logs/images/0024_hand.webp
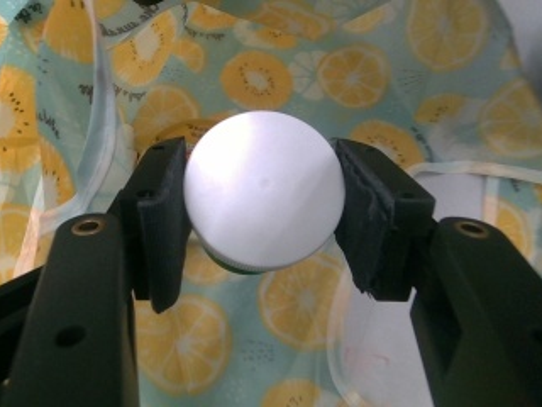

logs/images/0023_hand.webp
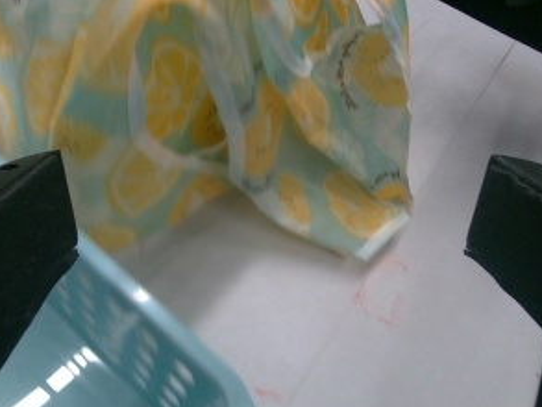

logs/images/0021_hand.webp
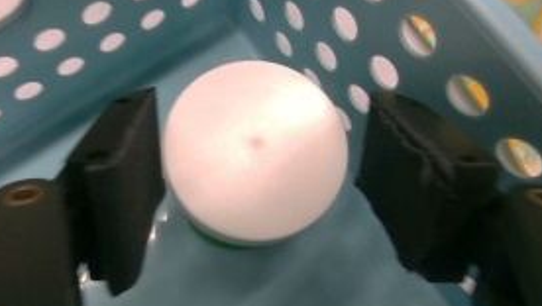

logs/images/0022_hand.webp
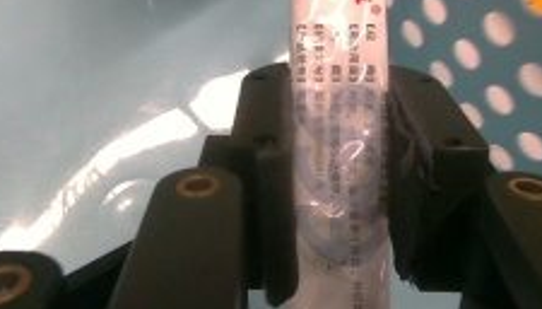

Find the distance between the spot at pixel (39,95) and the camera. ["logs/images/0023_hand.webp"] 143 mm
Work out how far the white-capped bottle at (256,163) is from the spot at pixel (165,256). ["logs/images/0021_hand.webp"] 63 mm
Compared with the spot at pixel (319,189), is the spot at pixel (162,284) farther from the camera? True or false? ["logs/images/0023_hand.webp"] false
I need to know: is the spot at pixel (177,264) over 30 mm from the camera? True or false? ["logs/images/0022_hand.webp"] true
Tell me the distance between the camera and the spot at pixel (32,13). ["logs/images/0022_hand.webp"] 166 mm
